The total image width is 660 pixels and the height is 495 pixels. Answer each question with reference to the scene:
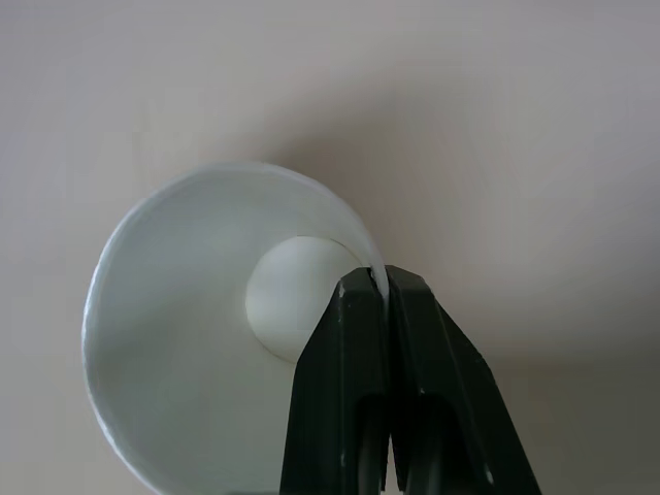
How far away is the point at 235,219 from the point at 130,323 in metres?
0.04

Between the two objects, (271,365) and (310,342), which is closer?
(310,342)

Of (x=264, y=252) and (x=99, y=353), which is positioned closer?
(x=99, y=353)

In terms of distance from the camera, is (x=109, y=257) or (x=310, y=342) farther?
(x=109, y=257)

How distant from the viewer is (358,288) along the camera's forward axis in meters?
0.08

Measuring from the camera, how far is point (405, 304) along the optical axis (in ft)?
0.24

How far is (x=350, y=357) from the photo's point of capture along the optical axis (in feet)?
0.21

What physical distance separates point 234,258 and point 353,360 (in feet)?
0.26

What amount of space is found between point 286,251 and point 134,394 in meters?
0.06

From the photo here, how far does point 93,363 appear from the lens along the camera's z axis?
0.300ft

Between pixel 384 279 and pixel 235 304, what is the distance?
7.6cm

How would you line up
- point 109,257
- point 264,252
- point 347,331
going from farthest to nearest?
point 264,252, point 109,257, point 347,331

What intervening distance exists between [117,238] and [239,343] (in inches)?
2.43

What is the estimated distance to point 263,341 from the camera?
0.14m

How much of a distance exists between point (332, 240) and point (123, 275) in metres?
0.06

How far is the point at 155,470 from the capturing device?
84mm

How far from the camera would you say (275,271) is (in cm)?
14.1

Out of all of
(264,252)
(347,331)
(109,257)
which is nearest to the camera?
(347,331)

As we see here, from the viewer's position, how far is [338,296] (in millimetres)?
77

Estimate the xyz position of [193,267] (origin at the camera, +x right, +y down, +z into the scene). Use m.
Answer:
(-0.040, 0.005, 0.118)

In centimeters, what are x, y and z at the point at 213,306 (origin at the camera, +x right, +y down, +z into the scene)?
(-3.8, 1.9, 13.2)

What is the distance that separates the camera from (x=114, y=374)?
93mm

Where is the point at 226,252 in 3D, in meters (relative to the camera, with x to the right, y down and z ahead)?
(-0.033, 0.001, 0.128)
